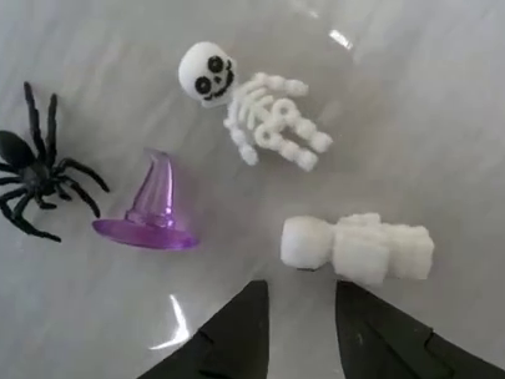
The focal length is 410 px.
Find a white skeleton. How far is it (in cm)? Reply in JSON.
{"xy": [264, 112], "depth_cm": 8.6}
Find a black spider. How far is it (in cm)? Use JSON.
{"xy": [43, 178], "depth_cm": 9.1}
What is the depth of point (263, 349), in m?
0.09
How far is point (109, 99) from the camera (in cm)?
9.0
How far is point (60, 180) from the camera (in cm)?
9.1
